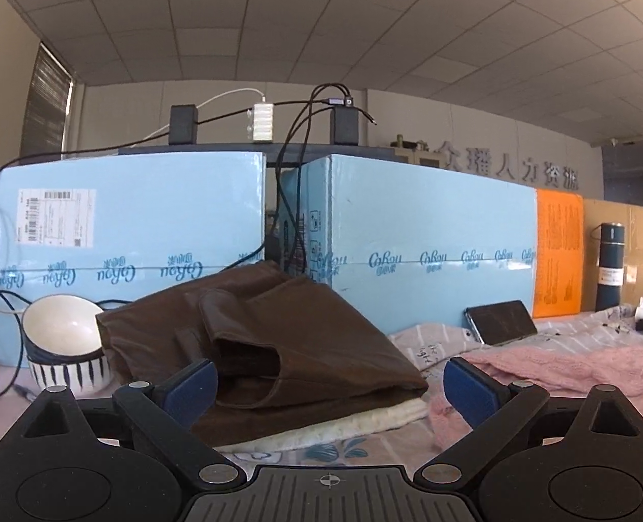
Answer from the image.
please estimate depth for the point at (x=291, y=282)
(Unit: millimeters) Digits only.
423
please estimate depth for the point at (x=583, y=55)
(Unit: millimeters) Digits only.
2503
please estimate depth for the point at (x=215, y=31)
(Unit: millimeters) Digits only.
2727
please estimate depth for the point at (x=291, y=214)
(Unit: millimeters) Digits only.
471
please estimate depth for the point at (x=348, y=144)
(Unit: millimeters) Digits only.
540
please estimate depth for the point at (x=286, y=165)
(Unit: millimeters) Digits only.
516
